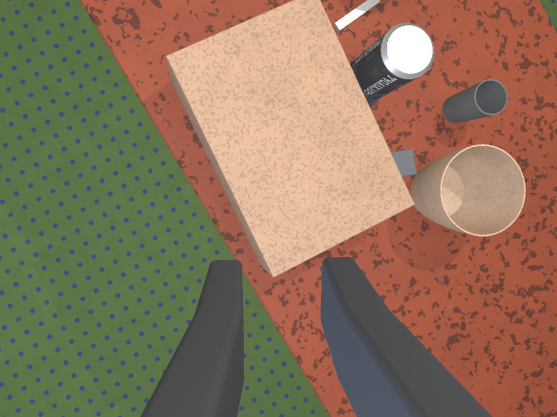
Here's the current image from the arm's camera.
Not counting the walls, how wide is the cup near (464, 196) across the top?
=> 9.4 centimeters
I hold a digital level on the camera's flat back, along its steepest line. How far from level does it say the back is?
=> 11 degrees
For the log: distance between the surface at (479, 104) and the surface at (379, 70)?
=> 19.1 centimeters
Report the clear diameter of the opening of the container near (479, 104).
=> 3.7 centimeters
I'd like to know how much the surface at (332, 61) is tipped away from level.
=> 0 degrees
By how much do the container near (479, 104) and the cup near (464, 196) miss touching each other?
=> 4.0 centimeters
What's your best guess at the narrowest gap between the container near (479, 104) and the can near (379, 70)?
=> 8.4 centimeters
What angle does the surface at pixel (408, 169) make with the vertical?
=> 90 degrees
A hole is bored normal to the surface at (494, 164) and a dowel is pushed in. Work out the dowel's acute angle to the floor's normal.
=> 84 degrees
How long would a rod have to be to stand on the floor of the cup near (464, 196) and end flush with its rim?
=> 8.7 centimeters
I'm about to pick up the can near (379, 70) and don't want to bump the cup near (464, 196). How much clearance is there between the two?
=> 9.1 centimeters
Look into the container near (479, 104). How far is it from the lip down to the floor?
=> 6.3 centimeters
